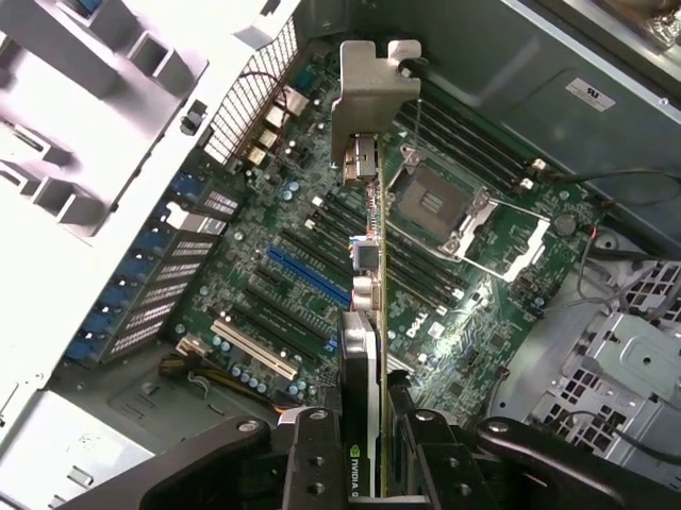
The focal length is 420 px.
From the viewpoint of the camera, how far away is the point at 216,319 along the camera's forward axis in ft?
1.242

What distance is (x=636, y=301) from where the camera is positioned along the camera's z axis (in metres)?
0.378

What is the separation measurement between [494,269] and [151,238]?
28.8 cm

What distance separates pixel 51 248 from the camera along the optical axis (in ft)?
1.293

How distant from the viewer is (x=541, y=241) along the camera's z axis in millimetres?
332

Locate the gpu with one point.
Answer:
[366, 266]

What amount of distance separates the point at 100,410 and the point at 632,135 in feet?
1.265

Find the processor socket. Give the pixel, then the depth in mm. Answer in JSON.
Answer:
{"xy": [443, 206], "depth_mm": 379}

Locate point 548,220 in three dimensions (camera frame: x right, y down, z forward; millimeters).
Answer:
(167, -32, 333)

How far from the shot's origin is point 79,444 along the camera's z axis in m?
0.236

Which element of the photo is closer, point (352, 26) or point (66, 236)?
point (352, 26)

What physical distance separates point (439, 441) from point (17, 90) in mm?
475

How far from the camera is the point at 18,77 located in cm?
38.4

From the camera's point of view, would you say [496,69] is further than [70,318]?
Yes

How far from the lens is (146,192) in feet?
0.750

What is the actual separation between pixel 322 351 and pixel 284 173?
164 millimetres

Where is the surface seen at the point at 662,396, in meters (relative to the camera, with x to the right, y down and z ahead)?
(0.242, 0.103, 0.311)

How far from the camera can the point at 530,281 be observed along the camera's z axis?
0.384 metres
